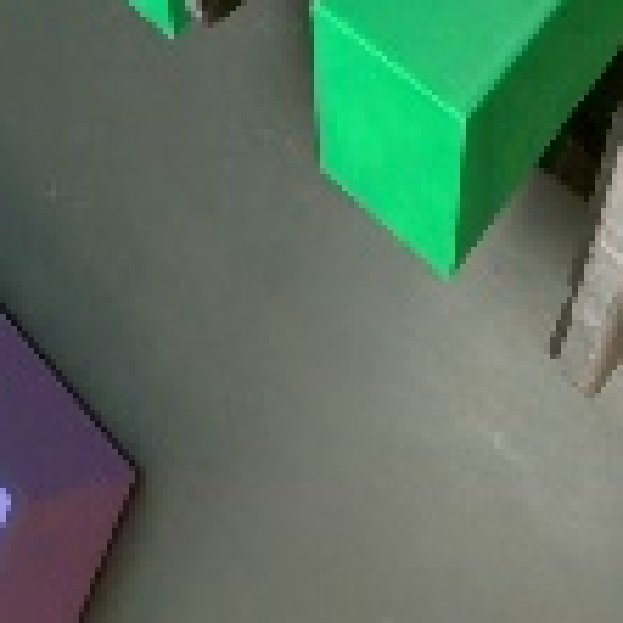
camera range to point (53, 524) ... 24.4 centimetres.
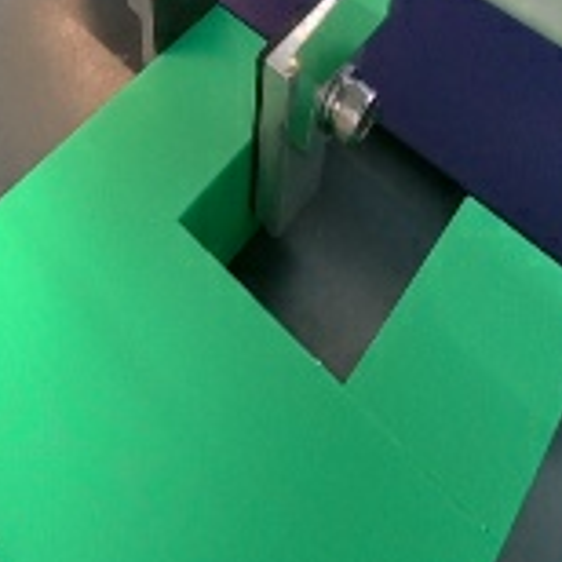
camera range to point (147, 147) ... 13.1 centimetres.
